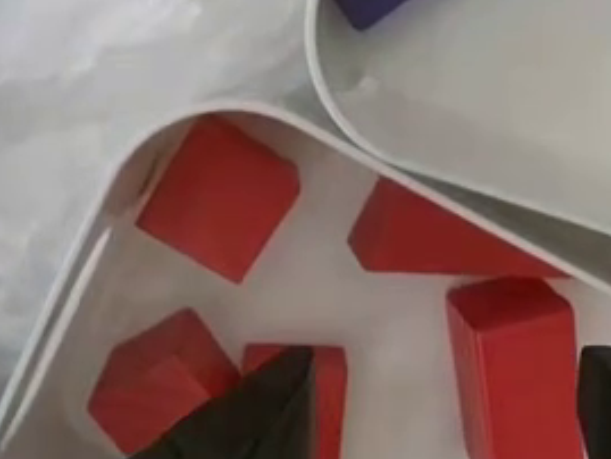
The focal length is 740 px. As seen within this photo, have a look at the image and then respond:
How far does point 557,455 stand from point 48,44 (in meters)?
0.18

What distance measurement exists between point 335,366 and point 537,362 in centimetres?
6.1

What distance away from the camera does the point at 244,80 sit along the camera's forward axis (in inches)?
8.18

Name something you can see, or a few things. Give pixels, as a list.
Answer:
- red tray (69,346)

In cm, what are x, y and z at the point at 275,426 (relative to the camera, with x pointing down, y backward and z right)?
(2.1, -8.0, -0.3)

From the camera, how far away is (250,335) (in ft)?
0.75

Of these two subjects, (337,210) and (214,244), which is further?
(337,210)

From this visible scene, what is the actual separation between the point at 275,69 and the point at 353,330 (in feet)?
0.27

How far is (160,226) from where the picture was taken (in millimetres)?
183

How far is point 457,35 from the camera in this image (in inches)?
8.11

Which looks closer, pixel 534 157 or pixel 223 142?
pixel 223 142

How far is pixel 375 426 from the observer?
9.56 inches

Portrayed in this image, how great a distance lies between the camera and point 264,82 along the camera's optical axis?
20.8 centimetres

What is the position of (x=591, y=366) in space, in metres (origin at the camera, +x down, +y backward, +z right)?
(0.018, -0.093, 0.038)

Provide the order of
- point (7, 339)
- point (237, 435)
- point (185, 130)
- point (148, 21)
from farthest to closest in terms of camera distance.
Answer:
point (7, 339) → point (148, 21) → point (185, 130) → point (237, 435)

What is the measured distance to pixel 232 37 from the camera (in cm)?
20.4

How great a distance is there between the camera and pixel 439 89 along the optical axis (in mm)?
210

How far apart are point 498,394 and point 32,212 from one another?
0.14 meters
